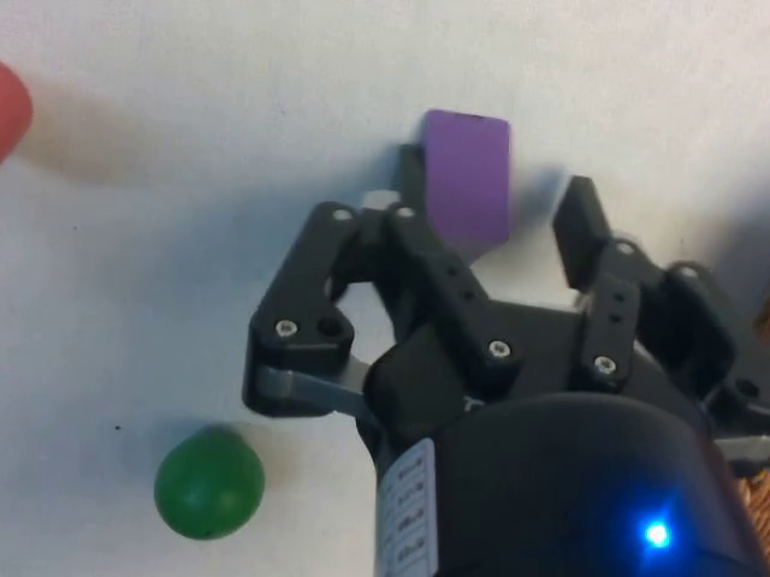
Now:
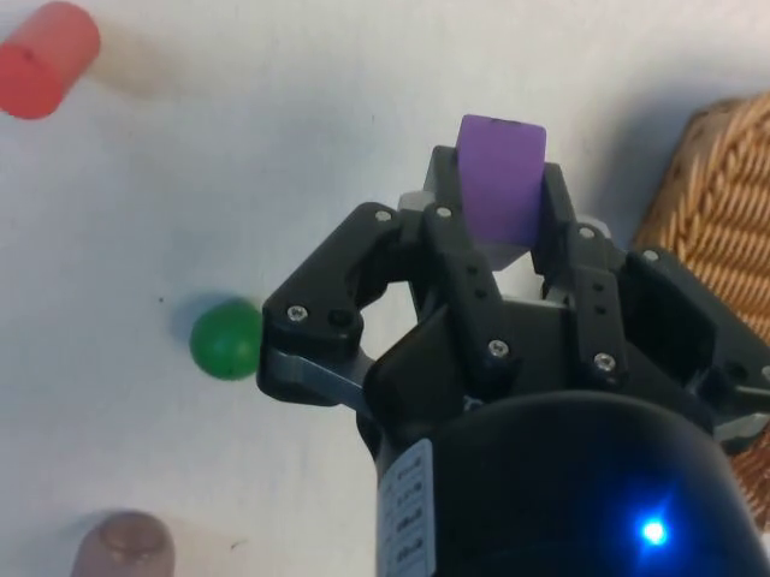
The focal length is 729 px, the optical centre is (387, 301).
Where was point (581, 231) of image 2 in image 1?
moved
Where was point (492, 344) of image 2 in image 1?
moved
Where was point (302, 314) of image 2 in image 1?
moved
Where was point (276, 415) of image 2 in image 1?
[263, 549]
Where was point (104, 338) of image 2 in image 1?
[43, 470]
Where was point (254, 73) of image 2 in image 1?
[249, 154]
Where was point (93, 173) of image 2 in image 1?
[24, 278]
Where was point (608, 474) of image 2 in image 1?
on the gripper
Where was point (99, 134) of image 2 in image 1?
[32, 229]
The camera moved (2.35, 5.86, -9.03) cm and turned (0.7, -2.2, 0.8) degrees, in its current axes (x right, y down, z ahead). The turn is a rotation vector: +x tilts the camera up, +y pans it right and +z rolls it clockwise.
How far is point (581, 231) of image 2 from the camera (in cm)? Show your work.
In image 1: it moved, so can't triangulate
Depth by eye ≈ 18.4 cm
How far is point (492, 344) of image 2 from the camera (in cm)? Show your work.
In image 1: it moved, so can't triangulate
Depth by eye ≈ 13.9 cm
